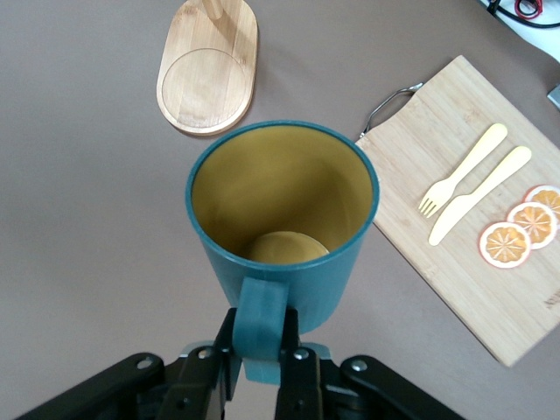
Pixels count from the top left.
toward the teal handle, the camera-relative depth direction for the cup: closer
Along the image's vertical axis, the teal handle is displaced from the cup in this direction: down.
